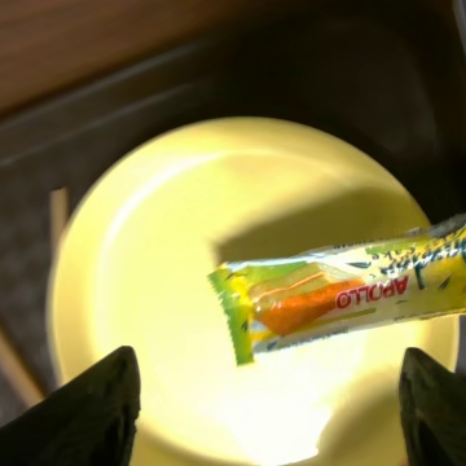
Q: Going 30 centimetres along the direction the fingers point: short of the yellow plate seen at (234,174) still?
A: No
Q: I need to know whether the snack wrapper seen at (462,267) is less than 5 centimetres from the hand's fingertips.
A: No
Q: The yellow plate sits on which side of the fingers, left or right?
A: Left
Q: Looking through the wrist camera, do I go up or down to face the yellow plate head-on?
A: Up
